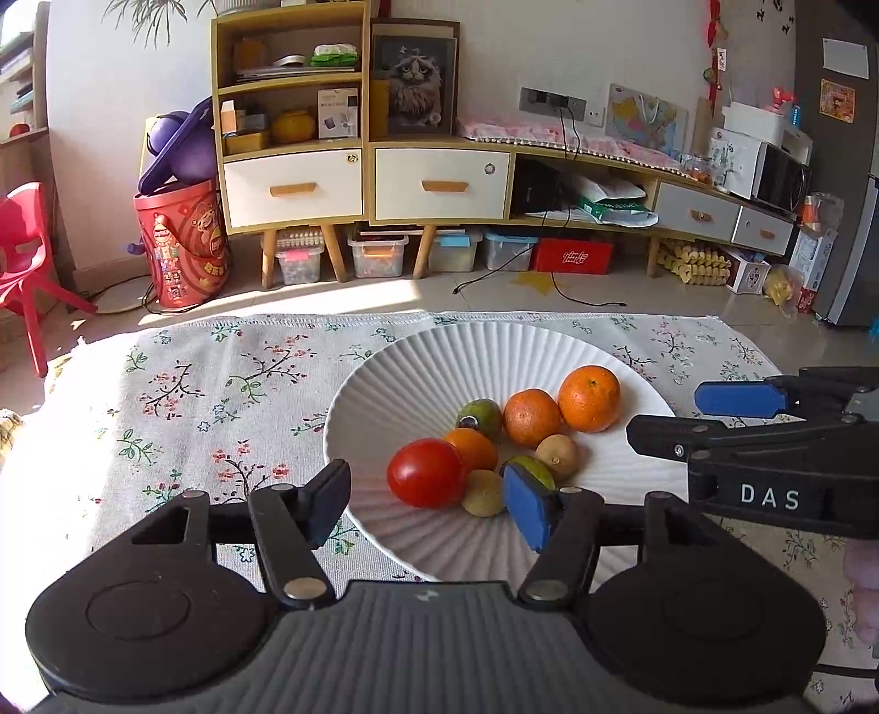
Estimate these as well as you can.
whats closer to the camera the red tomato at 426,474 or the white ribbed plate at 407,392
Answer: The red tomato.
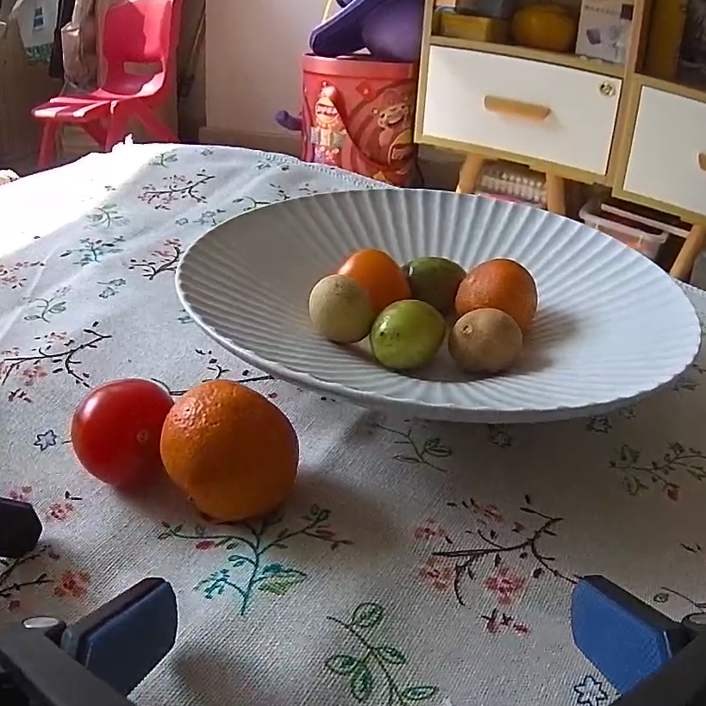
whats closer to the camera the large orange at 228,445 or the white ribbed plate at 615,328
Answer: The large orange.
